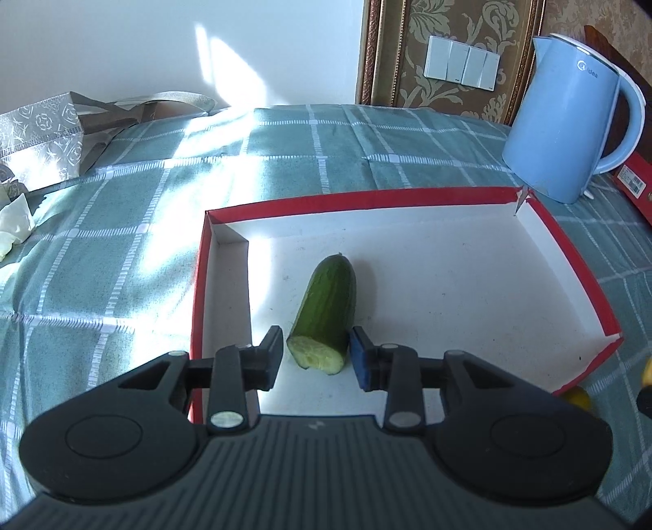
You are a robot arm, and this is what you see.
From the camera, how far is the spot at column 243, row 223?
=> About 23.4 cm from the camera.
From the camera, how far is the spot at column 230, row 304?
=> About 20.3 cm from the camera.
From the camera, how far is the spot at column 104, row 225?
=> About 25.7 cm from the camera.
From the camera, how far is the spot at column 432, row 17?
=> About 39.7 cm from the camera.
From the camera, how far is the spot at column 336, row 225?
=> About 25.1 cm from the camera.
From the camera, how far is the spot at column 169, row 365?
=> About 8.3 cm from the camera.
